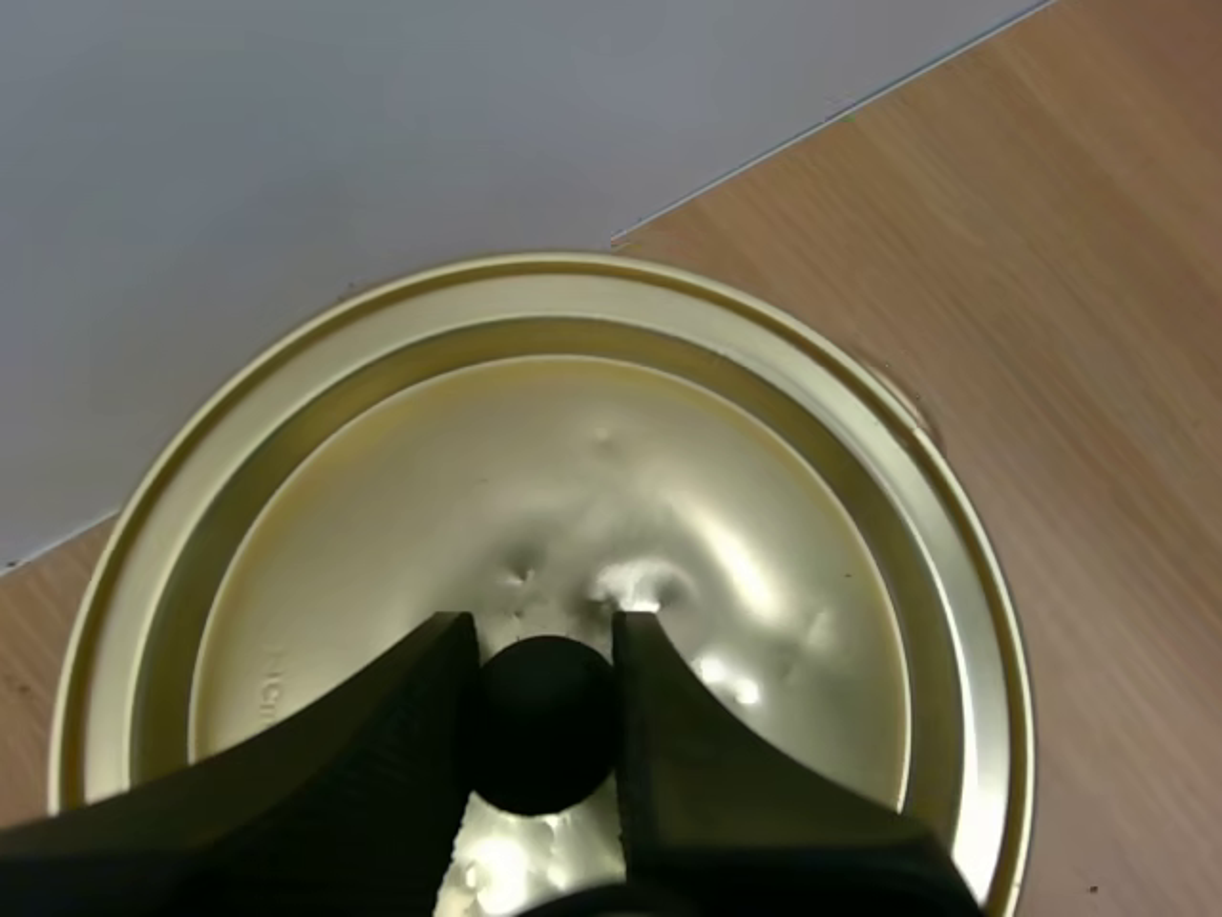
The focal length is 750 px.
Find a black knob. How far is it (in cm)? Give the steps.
Location: (543, 736)
Endpoints: (536, 815), (554, 636)
Size in pixels = √((554 − 536)² + (815 − 636)²) = 180 px
Actual size ≈ 2.7 cm
Depth = focal length × actual size / size in pixels = 750 × 2.7 / 180 = 11.3 cm
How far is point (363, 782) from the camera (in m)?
0.079
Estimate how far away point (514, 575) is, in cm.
14.5
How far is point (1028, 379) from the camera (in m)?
0.282
